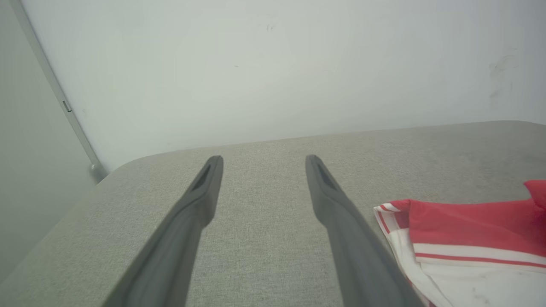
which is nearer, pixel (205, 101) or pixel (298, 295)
Pixel (298, 295).
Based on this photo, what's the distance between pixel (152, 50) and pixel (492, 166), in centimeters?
81.6 cm.
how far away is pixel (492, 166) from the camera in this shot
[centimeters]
33.1 cm.
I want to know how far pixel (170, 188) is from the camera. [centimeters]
36.0 cm.
